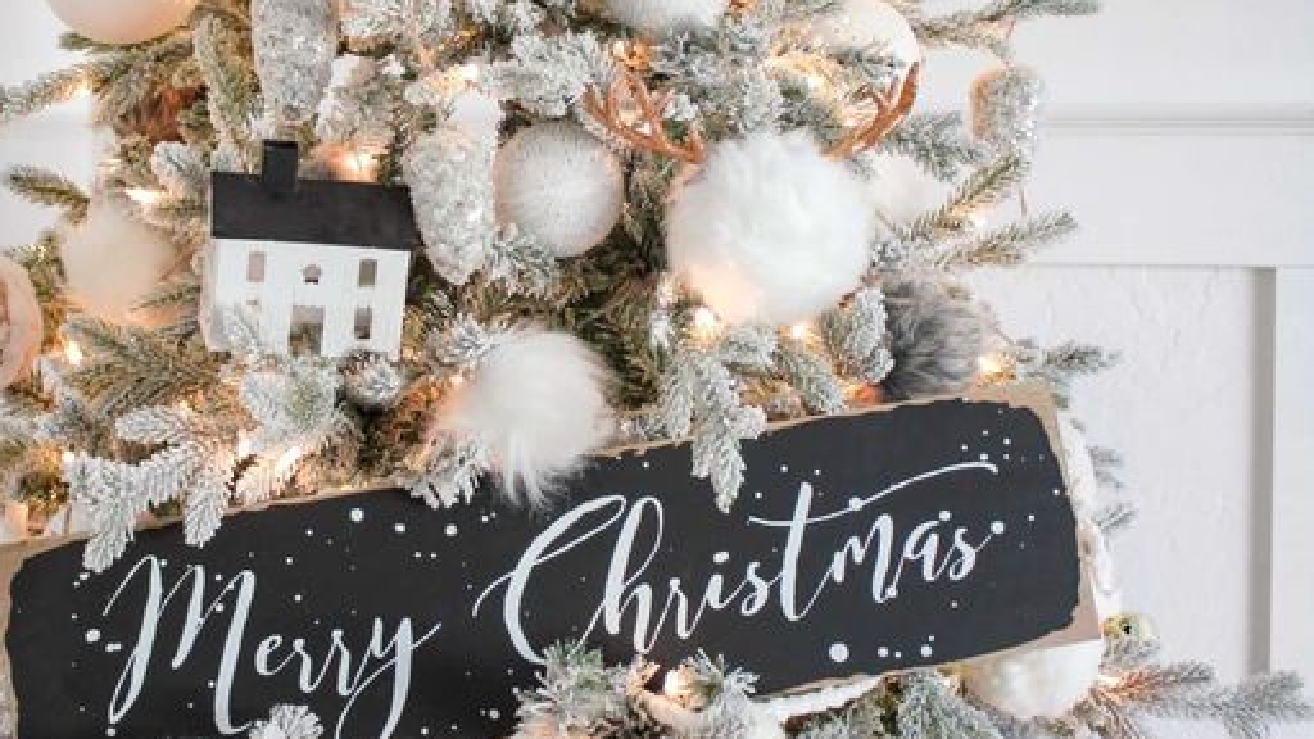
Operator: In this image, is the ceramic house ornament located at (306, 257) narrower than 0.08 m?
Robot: No.
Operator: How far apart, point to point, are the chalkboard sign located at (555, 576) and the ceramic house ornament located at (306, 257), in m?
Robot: 0.216
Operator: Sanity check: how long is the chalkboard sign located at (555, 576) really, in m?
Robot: 0.572
